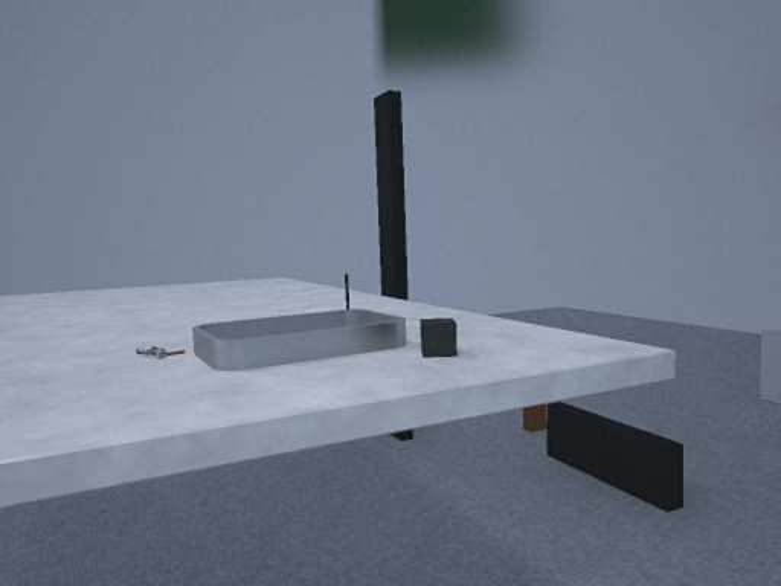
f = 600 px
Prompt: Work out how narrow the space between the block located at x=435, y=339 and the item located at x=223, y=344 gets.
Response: 32 mm

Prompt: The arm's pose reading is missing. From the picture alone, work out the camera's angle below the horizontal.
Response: 6°

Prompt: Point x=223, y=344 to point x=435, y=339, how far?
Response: 209 mm

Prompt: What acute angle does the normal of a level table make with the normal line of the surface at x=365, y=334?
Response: 89°

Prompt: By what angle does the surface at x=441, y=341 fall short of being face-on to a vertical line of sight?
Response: 90°

